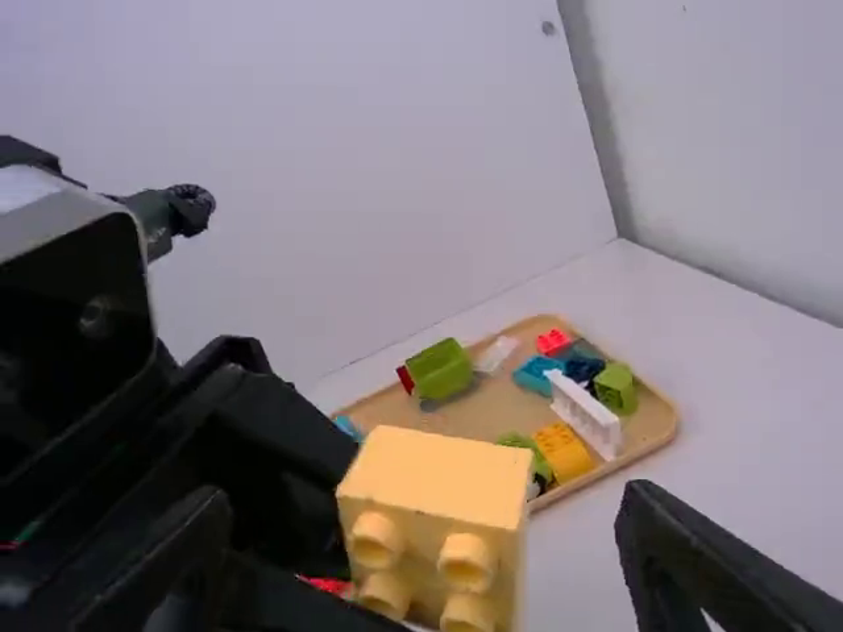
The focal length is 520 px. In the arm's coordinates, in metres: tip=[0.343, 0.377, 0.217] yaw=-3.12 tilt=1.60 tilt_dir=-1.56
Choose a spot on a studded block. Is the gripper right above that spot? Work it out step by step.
Studded block: pixel (435, 506)
Spot straight below the gripper: (426, 511)
Gap right in the image ≈ 0.004 m
Gap up in the image ≈ -0.007 m
Image right, in the arm's axes = (cos(yaw), sin(yaw)) = (cos(-3.12), sin(-3.12)) = (-1.000, -0.022)
Image up, in the arm's axes = (-sin(yaw), cos(yaw)) = (0.022, -1.000)
Move = gap right × image right + gap up × image up = 0.004 × (-1.000, -0.022) + (-0.007) × (0.022, -1.000) = (-0.004, 0.007) m
Target = tip + move = (0.343, 0.377) + (-0.004, 0.007) = (0.339, 0.384) m
Length of the move = √((-0.004)² + 0.007²) = 0.008 m
Lined up (within 0.02 m)? 0.008 < 0.02, so yes
